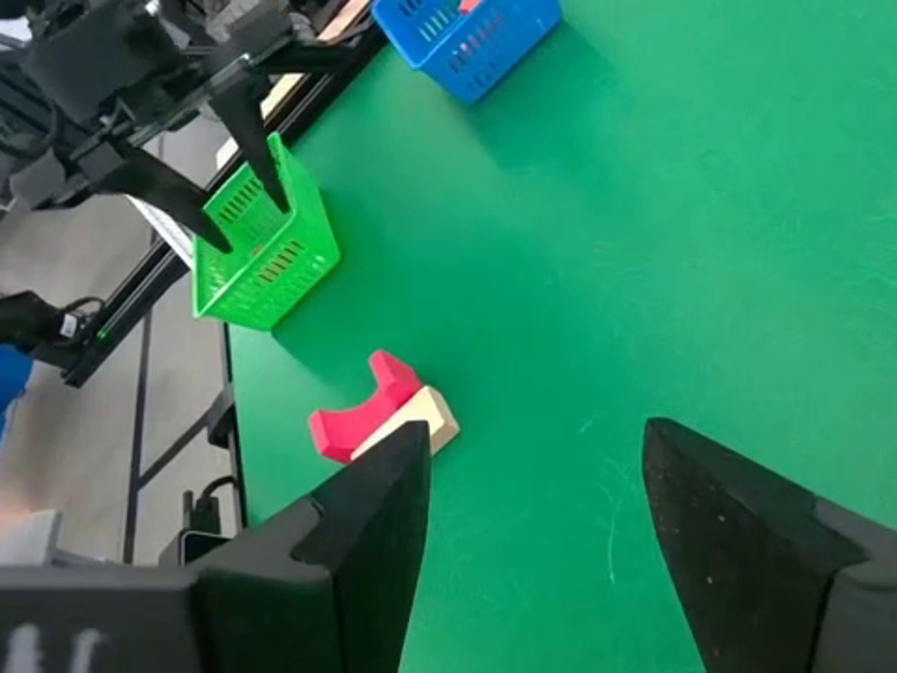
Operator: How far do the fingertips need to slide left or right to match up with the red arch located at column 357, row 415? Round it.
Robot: 7 cm left.
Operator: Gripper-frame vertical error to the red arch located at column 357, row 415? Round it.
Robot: It's 10 cm down in the gripper's frame.
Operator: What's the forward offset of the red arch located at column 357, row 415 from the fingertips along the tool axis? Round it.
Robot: Roughly 20 cm ahead of the tips.
